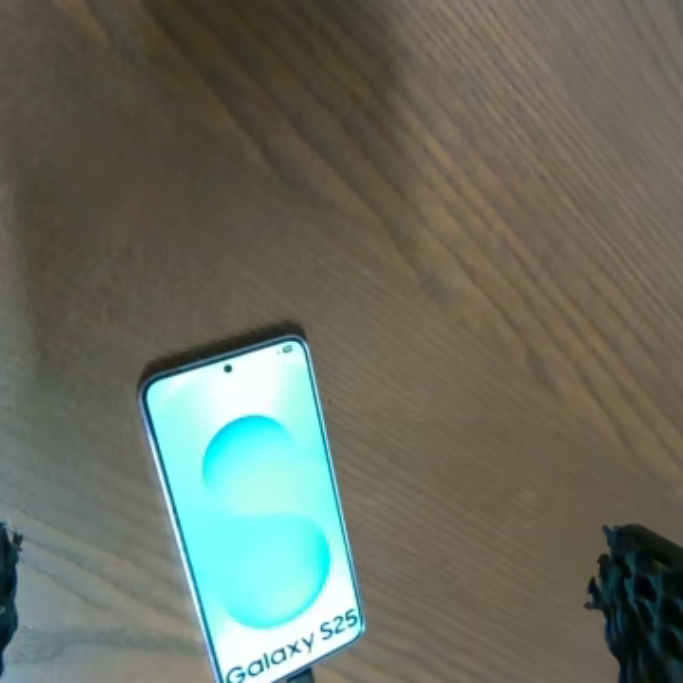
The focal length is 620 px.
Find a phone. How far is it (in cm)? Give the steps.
Location: (234, 424)
Edge pixels: (177, 535), (336, 492)
Size in pixels = √((336 - 177)² + (535 - 492)²) = 165 px
Real size ≈ 6.9 cm
Depth = focal length · real size / size in pixels = 620 · 6.9 / 165 = 25.9 cm
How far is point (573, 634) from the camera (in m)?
0.364
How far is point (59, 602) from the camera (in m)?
0.227
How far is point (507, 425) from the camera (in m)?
0.322
